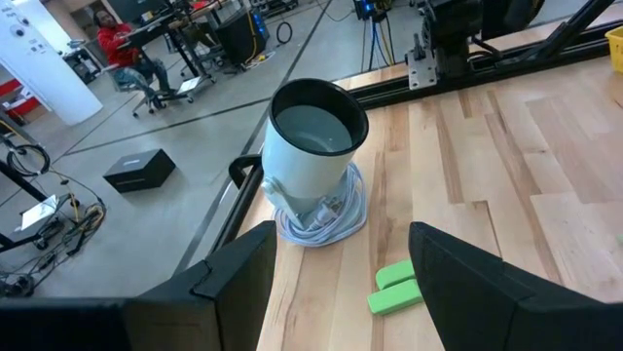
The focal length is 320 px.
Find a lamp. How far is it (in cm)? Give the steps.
Pixel: (316, 130)
Endpoints: (312, 245), (317, 80)
Size in the image = √((317 - 312)² + (245 - 80)²) = 165 px
True size ≈ 20.8 cm
Depth = focal length × true size / size in the image = 320 × 20.8 / 165 = 40.3 cm
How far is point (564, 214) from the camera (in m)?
0.33
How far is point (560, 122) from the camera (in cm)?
43.0
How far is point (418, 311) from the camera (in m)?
0.32
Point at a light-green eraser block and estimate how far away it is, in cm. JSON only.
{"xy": [401, 295], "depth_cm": 32.3}
